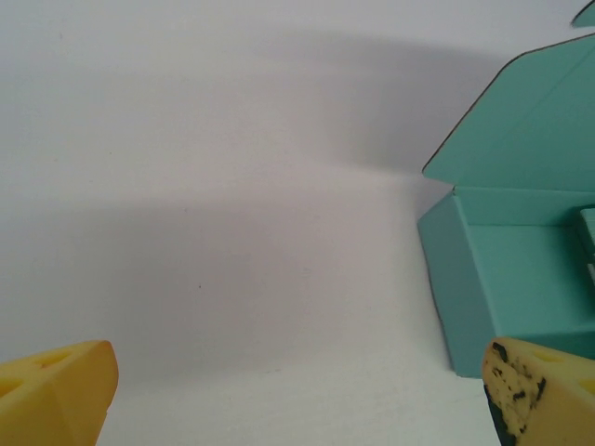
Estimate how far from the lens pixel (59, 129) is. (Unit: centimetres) 21.3 centimetres
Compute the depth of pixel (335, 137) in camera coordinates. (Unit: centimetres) 26.3 centimetres
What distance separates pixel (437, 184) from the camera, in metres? 0.271 metres
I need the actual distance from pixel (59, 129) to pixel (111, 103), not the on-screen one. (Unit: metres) 0.034 metres
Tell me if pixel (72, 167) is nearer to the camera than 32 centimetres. yep
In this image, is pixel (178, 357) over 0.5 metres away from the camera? nope
